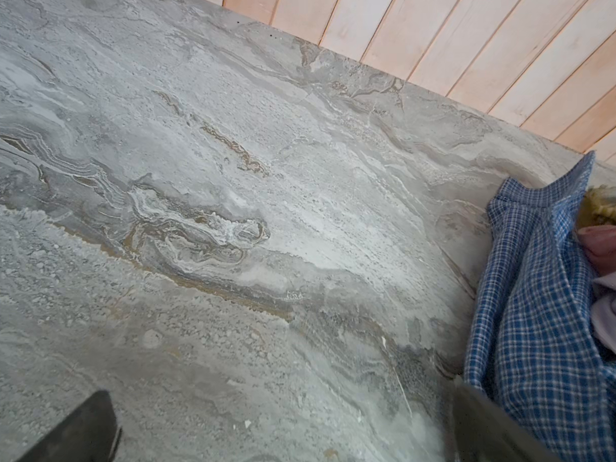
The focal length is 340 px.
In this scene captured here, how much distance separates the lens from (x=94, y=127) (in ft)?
0.793

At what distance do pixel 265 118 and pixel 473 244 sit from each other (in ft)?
0.756

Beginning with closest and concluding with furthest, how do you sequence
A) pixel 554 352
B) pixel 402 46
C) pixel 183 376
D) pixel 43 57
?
pixel 183 376 < pixel 554 352 < pixel 43 57 < pixel 402 46

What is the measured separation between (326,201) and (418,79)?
29.3cm

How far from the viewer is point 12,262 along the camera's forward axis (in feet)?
0.592

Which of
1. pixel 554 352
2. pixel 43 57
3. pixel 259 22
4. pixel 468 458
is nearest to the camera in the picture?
pixel 468 458

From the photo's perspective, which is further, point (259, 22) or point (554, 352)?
point (259, 22)

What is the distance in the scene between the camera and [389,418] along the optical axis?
0.734 feet

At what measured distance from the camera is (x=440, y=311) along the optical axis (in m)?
0.283

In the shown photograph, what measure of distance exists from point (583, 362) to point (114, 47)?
408 mm

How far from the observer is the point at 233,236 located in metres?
0.243

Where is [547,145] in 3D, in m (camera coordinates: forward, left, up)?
(0.521, -0.348, 0.119)

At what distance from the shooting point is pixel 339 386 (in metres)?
0.221

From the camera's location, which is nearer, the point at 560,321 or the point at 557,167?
the point at 560,321

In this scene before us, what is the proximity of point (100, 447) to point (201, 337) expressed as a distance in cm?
11.8

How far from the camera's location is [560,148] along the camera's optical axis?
1.758 feet

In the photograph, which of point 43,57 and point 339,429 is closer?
point 339,429

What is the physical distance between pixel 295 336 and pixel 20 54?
0.973 ft

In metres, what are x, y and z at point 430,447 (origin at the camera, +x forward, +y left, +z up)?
(0.226, -0.075, -0.126)

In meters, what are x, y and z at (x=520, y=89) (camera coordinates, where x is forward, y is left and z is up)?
(0.497, -0.299, 0.189)

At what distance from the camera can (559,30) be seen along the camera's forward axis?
43.9 centimetres

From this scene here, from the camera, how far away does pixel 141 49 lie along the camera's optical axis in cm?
30.2

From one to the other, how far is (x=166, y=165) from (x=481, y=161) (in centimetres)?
36.7
